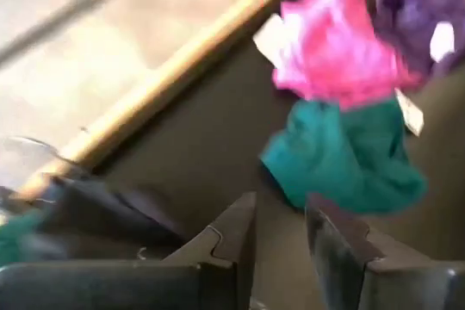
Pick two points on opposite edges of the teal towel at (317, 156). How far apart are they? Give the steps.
Actual span ≈ 16.0 cm
Opposite edges: (261, 158), (406, 155)
Span in the image = √((406 - 261)² + (158 - 155)²) = 145 px
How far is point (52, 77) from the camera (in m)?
1.312
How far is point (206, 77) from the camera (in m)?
0.358
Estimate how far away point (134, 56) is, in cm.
137.6
